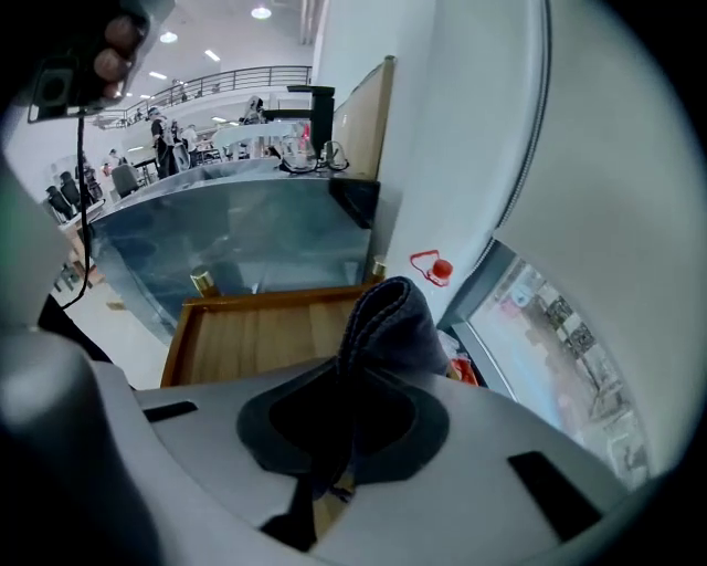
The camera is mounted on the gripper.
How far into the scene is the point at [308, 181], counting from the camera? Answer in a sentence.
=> In camera coordinates, the point at [308, 181] has a depth of 165mm.
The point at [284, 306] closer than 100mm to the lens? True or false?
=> False
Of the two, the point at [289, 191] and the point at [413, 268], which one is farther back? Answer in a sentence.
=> Of the point at [289, 191] and the point at [413, 268], the camera is farther from the point at [413, 268].
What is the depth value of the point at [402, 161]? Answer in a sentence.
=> From the viewpoint of this photo, the point at [402, 161] is 186mm away.
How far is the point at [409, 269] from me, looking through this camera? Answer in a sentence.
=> Relative to the camera, the point at [409, 269] sits at a depth of 280mm.
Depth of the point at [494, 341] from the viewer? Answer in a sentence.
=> The point at [494, 341] has a depth from the camera of 427mm.
